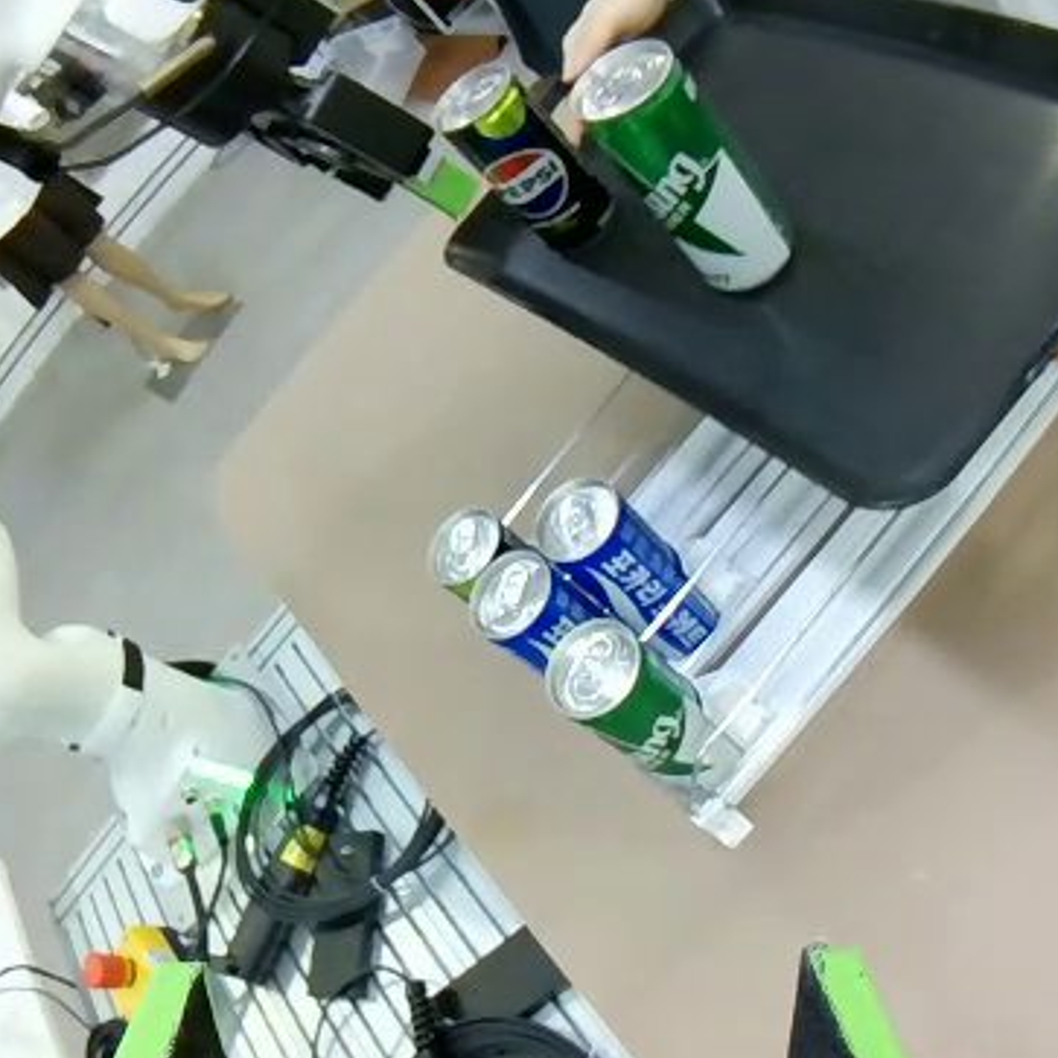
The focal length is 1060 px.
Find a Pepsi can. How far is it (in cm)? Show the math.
Location: (523, 604)
Endpoints: (504, 644), (559, 573)
Span in the image = √((559 − 504)² + (644 − 573)²) = 90 px
Actual span ≈ 4.7 cm
Depth = focal length × actual span / span in the image = 1060 × 4.7 / 90 = 55.4 cm
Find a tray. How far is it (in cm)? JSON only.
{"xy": [925, 135], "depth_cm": 51.0}
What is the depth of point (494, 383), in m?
0.874
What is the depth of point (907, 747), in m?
0.550
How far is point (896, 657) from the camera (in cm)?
57.5
